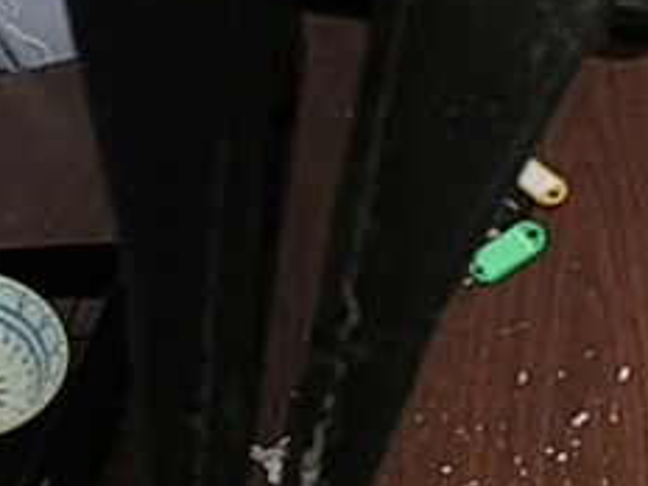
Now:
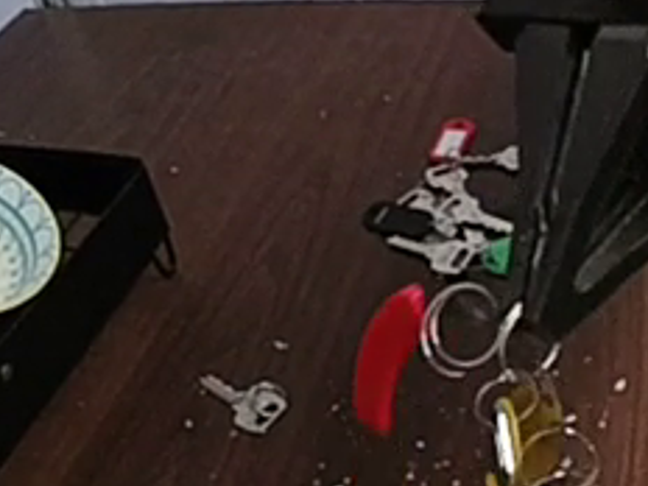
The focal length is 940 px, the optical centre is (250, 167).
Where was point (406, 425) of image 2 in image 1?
[429, 453]
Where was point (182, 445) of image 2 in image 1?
out of view
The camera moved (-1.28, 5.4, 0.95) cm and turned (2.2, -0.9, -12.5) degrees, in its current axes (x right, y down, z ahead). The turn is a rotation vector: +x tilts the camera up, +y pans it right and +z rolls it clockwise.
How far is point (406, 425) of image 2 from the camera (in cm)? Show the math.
Match in image 1: (429, 453)
Lens distortion: too large to triangulate
Estimated depth ≈ 43.4 cm
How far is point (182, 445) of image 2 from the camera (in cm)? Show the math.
Match in image 1: out of view, so can't triangulate
Estimated depth ≈ 45.7 cm
